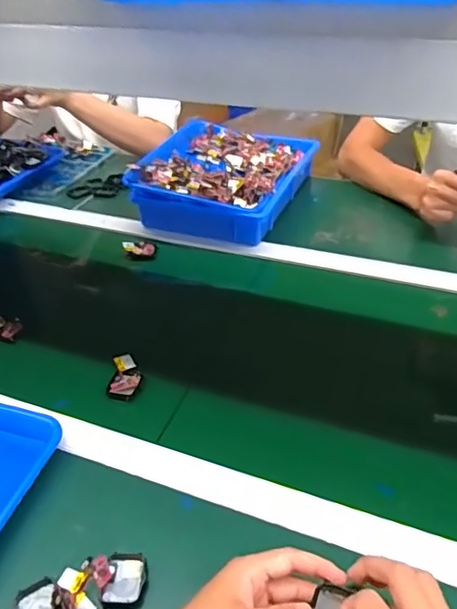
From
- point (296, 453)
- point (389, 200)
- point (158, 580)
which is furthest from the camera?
point (389, 200)

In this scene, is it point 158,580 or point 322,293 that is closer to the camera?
point 158,580

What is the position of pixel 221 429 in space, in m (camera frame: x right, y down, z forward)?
(-0.009, 0.144, 0.606)

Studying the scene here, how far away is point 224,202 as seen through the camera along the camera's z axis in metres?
0.845

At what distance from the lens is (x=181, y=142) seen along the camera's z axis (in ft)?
3.358

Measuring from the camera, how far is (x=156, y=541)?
50.5cm

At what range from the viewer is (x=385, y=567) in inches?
14.72

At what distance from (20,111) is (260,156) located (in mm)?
608

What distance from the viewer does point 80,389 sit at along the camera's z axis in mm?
623

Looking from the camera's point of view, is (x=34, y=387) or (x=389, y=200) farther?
(x=389, y=200)

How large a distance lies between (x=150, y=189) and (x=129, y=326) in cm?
67.4

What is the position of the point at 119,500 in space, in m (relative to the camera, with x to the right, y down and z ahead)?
(-0.109, 0.195, 0.520)

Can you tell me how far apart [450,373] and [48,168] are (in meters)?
0.958

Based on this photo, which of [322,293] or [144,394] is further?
[322,293]

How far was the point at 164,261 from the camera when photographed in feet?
3.131

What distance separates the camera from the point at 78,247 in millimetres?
1245

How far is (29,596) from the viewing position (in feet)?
1.418

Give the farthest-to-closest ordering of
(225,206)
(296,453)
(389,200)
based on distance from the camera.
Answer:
(389,200) → (225,206) → (296,453)

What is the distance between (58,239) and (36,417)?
2.481 ft

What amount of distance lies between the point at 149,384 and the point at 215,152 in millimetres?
538

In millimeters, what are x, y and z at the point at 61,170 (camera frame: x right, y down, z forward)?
(-345, -273, 1096)

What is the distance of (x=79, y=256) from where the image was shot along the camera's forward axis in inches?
49.06

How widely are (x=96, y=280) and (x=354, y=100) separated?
3.994 feet
